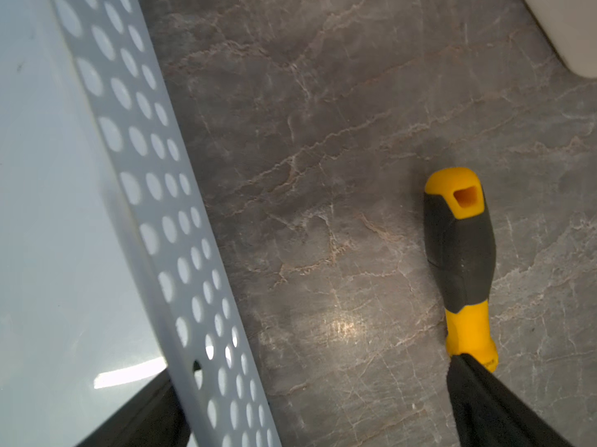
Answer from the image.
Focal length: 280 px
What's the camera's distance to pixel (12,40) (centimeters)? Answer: Roughly 14.1 centimeters.
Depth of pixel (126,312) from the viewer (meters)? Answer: Roughly 0.160 meters from the viewpoint.
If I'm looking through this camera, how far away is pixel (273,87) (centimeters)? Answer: 14.6 centimeters or so.
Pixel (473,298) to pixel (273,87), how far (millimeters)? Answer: Somewhere around 145 millimeters.
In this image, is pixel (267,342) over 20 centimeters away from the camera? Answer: No.
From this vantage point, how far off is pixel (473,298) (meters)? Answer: Close to 0.135 meters.
